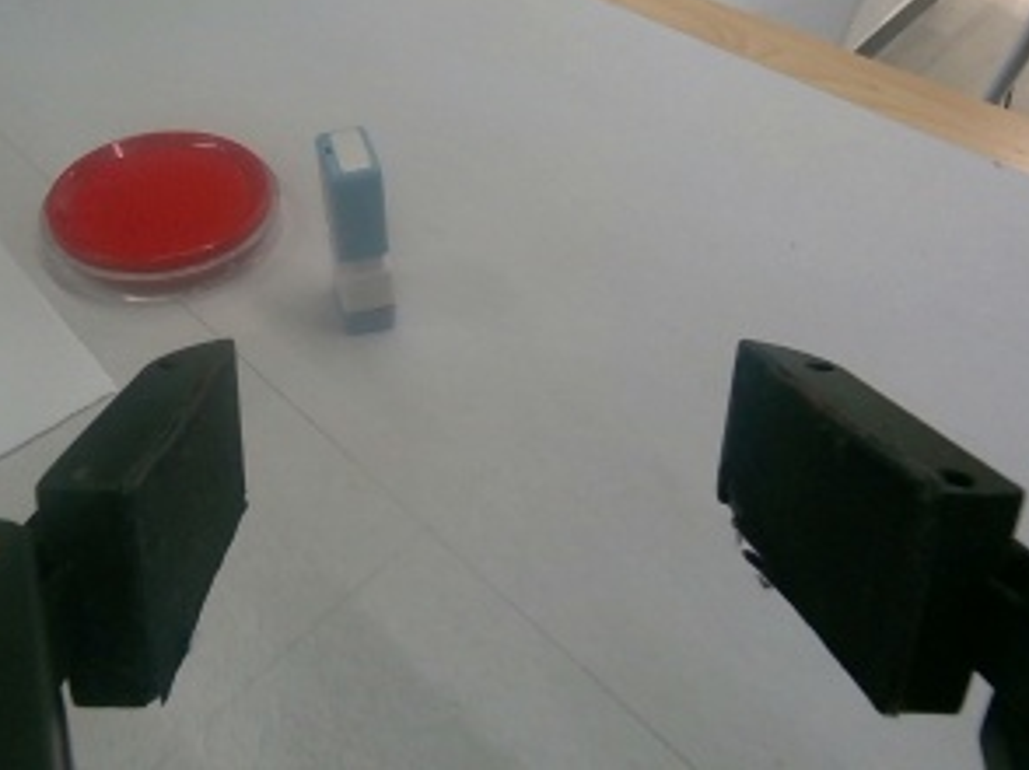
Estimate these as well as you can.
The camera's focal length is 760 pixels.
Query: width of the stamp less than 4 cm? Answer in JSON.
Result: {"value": true}
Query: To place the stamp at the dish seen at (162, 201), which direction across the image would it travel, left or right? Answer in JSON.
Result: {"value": "left"}
